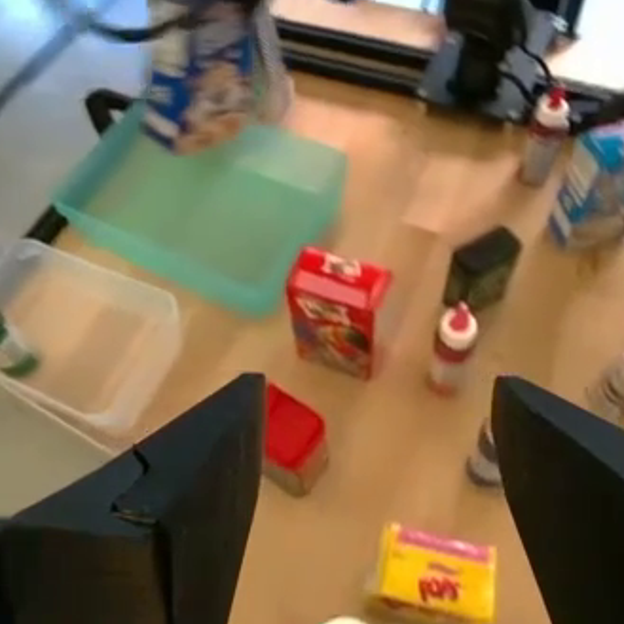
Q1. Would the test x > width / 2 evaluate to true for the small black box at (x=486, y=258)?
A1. yes

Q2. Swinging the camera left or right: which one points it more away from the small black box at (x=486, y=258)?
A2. left

